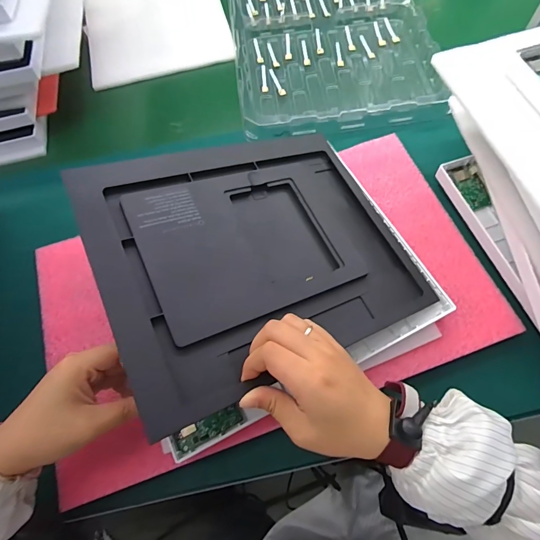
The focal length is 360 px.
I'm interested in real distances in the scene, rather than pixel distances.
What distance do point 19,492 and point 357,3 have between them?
807mm

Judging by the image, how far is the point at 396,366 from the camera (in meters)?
0.365

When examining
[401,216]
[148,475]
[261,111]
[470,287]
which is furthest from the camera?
[261,111]

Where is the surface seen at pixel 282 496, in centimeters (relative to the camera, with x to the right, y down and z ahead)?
(2.6, 48.9, 77.4)

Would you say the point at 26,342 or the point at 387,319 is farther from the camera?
the point at 26,342

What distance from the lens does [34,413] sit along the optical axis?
271mm

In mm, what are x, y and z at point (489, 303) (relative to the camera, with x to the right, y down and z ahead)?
(234, 36, 382)

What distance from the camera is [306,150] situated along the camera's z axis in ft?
1.421

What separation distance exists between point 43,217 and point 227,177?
35.5 centimetres

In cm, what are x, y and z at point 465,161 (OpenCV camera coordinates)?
(25.0, -13.9, 45.7)

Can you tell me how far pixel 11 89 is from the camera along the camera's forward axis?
2.366 ft

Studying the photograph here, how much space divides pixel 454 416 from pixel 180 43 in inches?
31.46

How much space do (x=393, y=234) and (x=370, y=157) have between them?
13.2 centimetres

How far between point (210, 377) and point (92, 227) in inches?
6.21

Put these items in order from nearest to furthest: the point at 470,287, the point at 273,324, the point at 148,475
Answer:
the point at 273,324 < the point at 148,475 < the point at 470,287

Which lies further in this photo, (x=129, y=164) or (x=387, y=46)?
(x=387, y=46)

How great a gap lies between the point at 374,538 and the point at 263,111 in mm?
623

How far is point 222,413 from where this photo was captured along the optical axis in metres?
0.341

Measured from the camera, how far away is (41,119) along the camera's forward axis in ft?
1.780

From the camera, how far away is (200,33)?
0.748 m

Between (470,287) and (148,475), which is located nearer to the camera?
(148,475)

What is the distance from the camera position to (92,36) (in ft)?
2.045

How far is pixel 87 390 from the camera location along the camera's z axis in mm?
282
